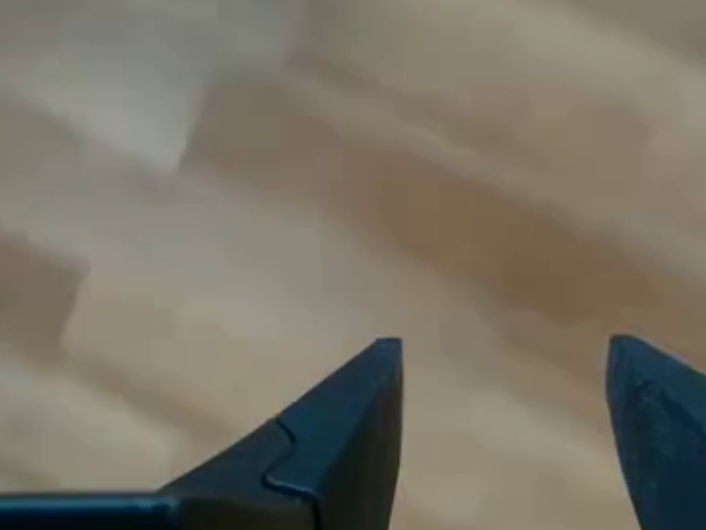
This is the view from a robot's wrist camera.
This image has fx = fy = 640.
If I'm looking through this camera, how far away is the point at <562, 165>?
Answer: Looks like 7.7 in.
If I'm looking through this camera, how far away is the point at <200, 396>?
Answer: Looks like 9.2 in.
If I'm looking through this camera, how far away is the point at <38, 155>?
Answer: Looks like 9.2 in.
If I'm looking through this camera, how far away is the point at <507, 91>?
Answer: Looks like 7.7 in.
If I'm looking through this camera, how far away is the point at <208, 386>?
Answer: Looks like 9.1 in.
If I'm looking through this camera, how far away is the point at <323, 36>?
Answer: Looks like 8.1 in.
